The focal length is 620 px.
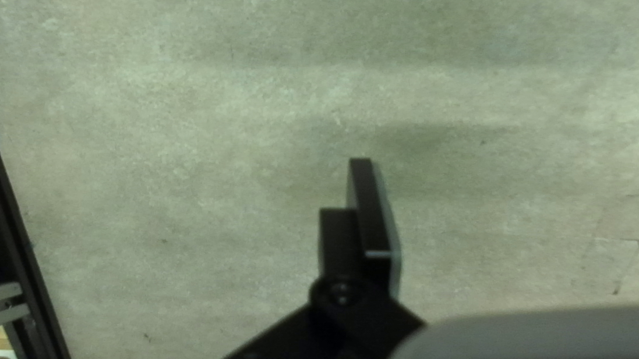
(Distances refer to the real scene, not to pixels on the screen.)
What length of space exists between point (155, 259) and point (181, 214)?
0.04 m

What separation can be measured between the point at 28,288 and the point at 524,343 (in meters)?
0.30

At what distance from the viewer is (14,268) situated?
0.31 metres

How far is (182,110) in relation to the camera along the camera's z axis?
0.865 ft

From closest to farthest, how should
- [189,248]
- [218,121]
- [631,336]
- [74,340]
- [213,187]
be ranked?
[631,336], [218,121], [213,187], [189,248], [74,340]

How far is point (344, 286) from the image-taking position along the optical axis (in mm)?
109

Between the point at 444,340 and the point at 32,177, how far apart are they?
0.26 metres

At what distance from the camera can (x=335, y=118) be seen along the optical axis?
26.7 cm

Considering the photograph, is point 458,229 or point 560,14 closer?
point 560,14

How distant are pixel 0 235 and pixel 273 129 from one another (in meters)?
0.14

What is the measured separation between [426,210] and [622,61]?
0.11m

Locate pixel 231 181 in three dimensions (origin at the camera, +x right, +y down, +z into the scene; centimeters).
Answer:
(-4.1, 0.1, 29.1)

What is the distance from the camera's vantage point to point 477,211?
30.4 centimetres

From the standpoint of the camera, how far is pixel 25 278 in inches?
12.52

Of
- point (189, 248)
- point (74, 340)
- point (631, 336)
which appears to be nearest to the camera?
point (631, 336)

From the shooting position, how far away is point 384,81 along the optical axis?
255 millimetres

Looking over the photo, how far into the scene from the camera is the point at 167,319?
363mm

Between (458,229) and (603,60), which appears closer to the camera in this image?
(603,60)

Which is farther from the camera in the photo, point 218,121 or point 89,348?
point 89,348

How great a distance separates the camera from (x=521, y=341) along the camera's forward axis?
0.08 m

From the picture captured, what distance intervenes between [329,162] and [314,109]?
0.100ft

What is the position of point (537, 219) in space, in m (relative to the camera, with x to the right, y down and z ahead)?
(0.105, 0.019, 0.307)

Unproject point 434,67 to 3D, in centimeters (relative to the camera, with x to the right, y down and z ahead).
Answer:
(4.6, -4.5, 25.0)
